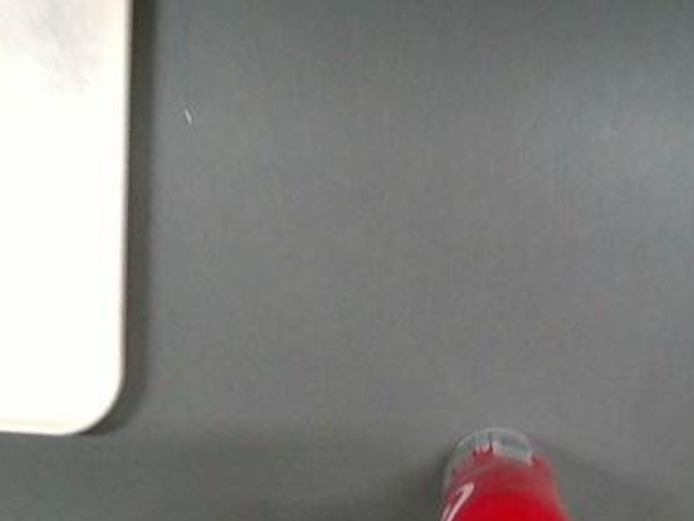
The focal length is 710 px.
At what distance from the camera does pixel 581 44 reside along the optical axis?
342mm

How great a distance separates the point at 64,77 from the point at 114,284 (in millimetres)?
106

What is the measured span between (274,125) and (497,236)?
0.124 metres

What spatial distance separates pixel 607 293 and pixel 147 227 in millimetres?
234

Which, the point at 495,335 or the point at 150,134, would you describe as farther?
the point at 150,134

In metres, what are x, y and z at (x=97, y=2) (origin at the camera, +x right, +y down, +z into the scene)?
(-0.123, -0.127, 0.378)

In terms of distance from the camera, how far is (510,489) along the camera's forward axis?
25.4 cm

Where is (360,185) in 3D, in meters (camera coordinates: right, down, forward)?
(0.008, -0.037, 0.357)

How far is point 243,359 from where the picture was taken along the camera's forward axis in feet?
1.197

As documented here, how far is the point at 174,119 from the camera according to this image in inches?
14.67

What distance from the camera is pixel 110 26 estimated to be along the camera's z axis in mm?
377

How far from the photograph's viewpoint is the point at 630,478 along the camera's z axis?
33.3 centimetres

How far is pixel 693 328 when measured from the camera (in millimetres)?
330

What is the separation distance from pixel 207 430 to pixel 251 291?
7.6cm

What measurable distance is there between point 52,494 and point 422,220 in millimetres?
242

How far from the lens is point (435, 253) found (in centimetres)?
35.1

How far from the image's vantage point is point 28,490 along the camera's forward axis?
38.2 cm

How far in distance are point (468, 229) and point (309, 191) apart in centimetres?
8.2

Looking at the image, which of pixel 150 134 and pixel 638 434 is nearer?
pixel 638 434

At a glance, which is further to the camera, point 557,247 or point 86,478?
point 86,478

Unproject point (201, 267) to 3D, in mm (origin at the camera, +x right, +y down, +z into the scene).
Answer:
(-73, 5, 369)
